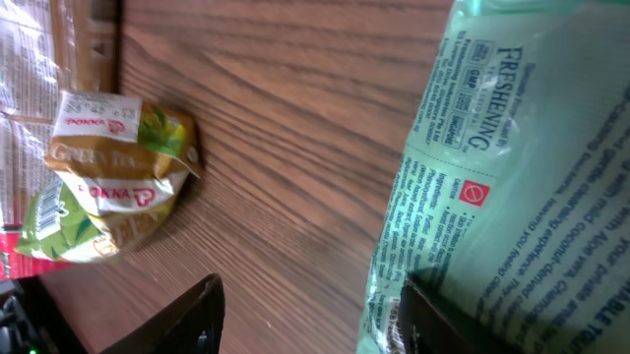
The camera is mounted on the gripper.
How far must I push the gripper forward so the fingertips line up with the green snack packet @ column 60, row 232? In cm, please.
About 6.9 centimetres, forward only.

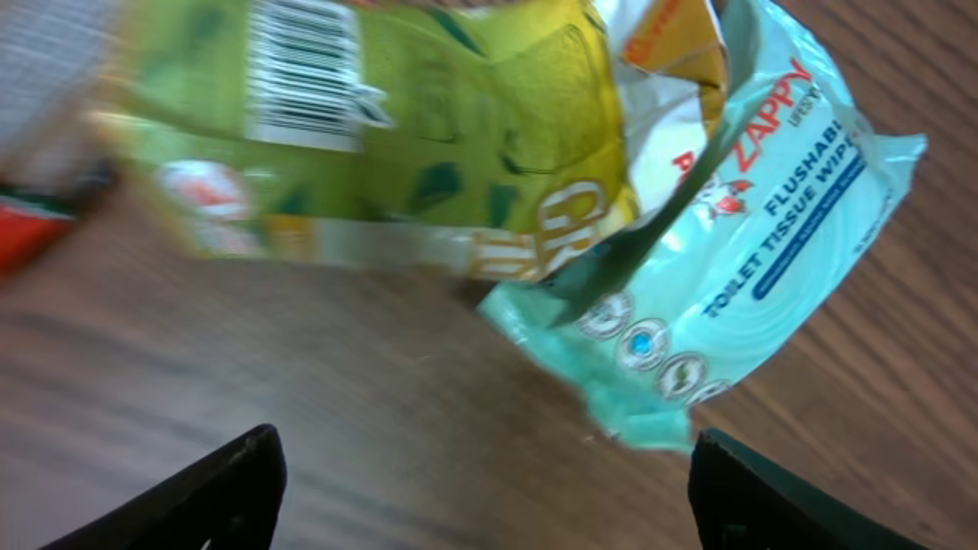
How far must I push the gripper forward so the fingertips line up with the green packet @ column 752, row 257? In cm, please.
About 4.0 centimetres, forward only.

